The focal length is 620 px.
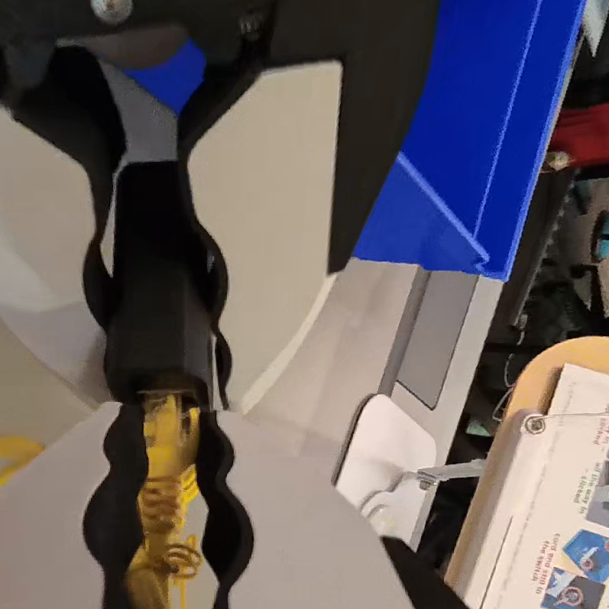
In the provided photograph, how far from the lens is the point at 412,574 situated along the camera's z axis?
3.32 inches

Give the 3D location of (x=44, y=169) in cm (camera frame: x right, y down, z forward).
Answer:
(-4.7, -2.3, 11.4)

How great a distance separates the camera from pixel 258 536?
3.44 inches

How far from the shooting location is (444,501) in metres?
2.178

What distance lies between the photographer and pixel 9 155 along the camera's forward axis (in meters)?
0.112

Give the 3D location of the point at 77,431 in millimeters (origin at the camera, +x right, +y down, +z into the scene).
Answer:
(-42, 23, 109)

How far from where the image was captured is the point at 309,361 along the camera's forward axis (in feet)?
1.481

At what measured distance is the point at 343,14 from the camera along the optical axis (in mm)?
110

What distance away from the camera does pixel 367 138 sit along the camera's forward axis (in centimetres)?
12.2

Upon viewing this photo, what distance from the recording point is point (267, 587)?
0.077m

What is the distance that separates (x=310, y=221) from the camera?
5.09 inches
